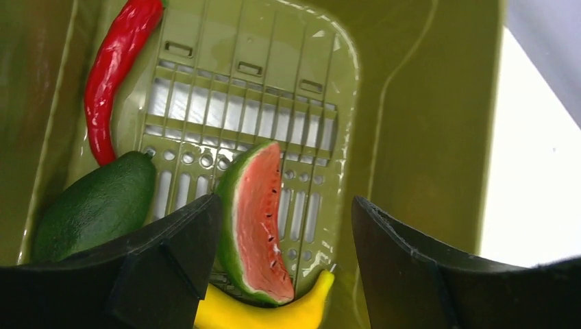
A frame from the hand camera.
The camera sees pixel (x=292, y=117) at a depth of 29.6cm.
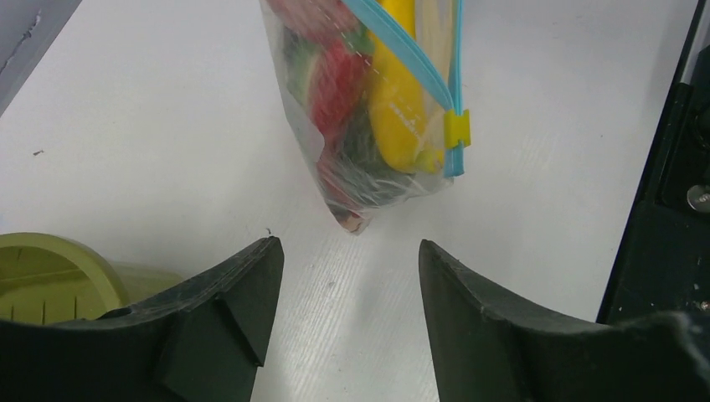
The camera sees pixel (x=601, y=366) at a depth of 4.1cm.
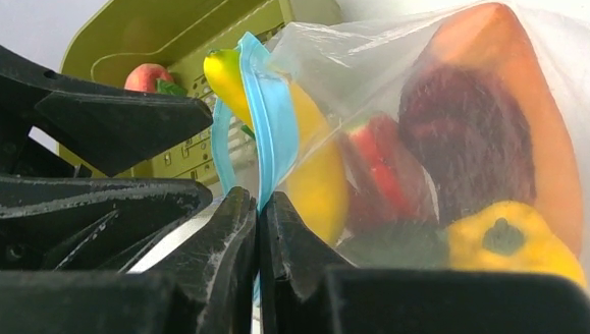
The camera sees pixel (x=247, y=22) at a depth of 57.3cm.
